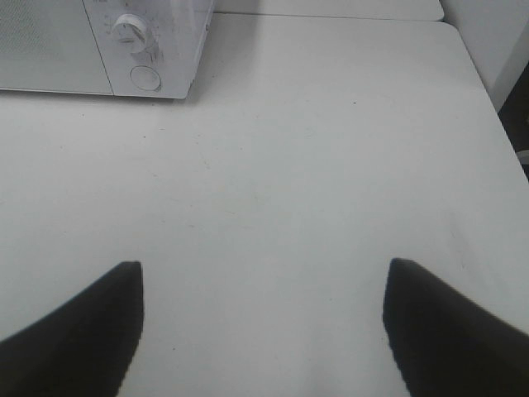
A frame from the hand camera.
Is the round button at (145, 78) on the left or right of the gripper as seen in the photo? left
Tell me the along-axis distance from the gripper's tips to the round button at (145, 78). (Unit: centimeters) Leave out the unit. 41.5
